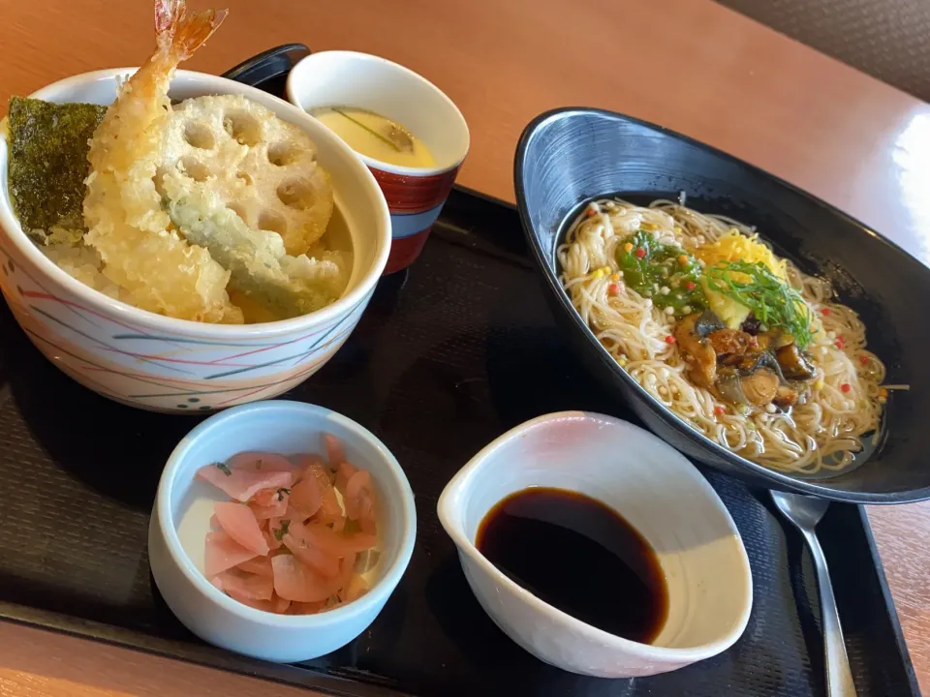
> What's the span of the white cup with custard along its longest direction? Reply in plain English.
The longest visible dimension of the white cup with custard is 8.1 centimeters.
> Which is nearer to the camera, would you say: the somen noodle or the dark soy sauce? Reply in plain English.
Between the somen noodle and the dark soy sauce, the lens is nearest to the dark soy sauce.
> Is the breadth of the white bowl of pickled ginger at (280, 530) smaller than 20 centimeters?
yes
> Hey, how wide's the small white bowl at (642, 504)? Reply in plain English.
In reality, the small white bowl at (642, 504) is 8.7 centimeters wide.
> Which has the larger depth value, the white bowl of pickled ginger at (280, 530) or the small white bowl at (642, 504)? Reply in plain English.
Between the white bowl of pickled ginger at (280, 530) and the small white bowl at (642, 504), the object deeper in the scene is the small white bowl.
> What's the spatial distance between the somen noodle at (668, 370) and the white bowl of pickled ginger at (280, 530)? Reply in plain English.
Measured in 3D, the distance from the somen noodle at (668, 370) to the white bowl of pickled ginger at (280, 530) is 19.7 centimeters.
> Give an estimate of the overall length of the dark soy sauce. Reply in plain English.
The span of the dark soy sauce along its longest direction is 7.3 centimeters.
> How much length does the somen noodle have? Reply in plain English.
Judging from the image, the somen noodle is about 16.2 centimeters long.
